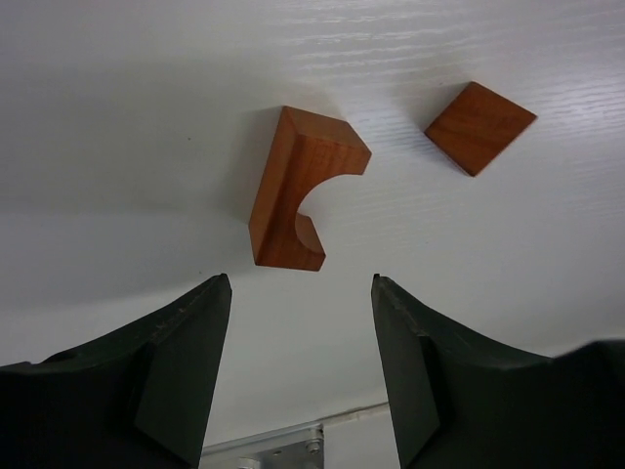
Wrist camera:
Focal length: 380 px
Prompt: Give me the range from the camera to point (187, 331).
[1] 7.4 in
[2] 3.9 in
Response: 2

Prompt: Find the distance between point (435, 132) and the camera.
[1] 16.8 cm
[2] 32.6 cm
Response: 1

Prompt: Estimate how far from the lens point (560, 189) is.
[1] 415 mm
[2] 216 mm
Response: 2

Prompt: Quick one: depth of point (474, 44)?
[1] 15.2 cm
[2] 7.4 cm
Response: 1

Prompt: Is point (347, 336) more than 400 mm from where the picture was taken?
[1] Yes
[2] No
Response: 2

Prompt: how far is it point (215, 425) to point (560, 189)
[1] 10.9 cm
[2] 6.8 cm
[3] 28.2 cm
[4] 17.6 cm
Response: 3

